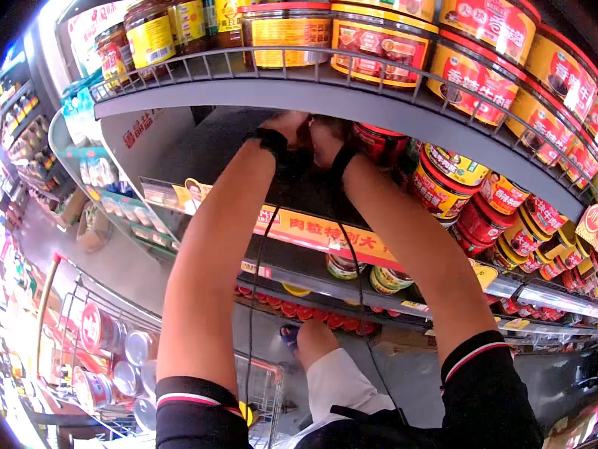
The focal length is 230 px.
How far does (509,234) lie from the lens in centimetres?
28.2

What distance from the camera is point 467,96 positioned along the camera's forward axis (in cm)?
14.9

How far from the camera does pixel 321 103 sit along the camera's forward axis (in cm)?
19.0

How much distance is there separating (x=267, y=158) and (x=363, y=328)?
807 mm

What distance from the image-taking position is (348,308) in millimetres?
819

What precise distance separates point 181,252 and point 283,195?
18.2 centimetres

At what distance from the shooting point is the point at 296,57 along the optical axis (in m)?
0.18

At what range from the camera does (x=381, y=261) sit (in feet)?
1.21

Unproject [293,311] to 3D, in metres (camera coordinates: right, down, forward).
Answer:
(-0.026, 0.370, 0.932)

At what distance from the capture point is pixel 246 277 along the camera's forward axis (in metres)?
0.88

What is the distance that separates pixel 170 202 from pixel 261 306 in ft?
2.23

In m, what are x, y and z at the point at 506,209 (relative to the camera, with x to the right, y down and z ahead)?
(0.315, -0.029, 0.245)

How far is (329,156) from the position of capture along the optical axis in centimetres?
33.1

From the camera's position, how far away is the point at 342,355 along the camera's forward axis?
62.5 centimetres

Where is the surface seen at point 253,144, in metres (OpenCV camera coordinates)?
(-0.061, -0.107, 0.289)
